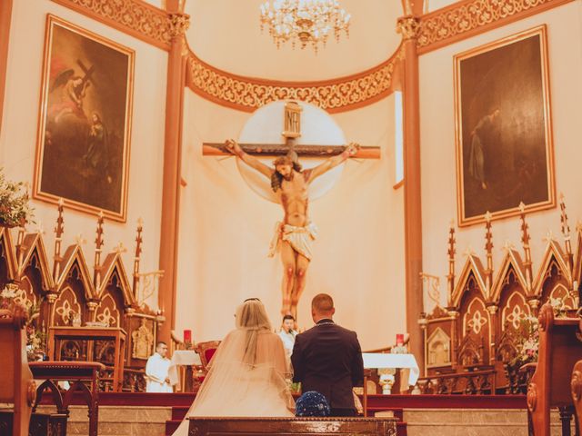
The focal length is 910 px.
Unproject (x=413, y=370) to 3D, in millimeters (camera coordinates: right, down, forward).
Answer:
(1734, 2159, 12930)

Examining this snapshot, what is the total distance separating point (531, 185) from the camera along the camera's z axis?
48.2ft

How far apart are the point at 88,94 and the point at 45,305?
3.94 m

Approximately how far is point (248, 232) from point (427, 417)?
345 inches

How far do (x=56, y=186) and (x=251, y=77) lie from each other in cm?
561

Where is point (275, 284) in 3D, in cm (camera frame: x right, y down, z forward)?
(-31, 132, 1795)

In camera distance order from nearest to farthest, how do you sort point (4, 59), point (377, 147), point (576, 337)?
point (576, 337)
point (4, 59)
point (377, 147)

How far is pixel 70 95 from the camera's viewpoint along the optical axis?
597 inches

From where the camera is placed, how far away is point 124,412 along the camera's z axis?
9820 mm

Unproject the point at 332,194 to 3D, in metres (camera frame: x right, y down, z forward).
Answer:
(0.84, -0.47, 18.48)

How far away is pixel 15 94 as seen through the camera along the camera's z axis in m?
14.4

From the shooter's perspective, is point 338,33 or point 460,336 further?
point 338,33

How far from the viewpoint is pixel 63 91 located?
49.4 ft

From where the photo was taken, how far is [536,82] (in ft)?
49.4

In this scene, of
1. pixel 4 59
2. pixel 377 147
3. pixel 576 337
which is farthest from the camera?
pixel 377 147

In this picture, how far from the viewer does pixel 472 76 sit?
52.5 feet

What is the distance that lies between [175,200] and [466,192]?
5.07m

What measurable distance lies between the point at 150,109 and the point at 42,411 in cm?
806

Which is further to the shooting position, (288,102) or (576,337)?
(288,102)

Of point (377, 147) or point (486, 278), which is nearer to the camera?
point (486, 278)

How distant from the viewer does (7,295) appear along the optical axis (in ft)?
35.6

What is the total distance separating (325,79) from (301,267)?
5.02 meters

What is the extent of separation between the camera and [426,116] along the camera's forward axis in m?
16.5
